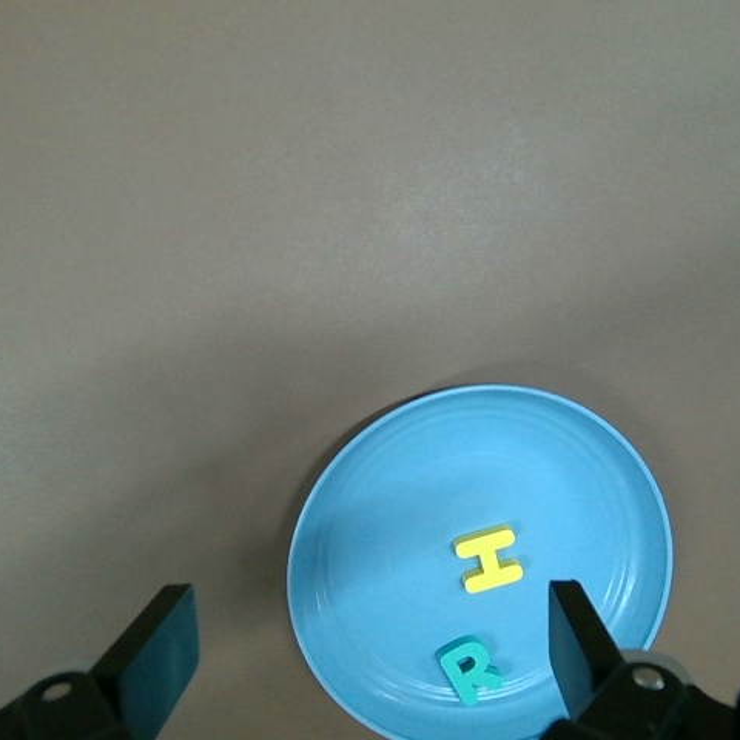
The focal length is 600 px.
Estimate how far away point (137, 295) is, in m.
0.291
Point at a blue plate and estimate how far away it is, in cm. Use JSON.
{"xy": [469, 458], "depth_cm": 31.1}
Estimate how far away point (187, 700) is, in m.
0.317
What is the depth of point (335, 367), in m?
0.304
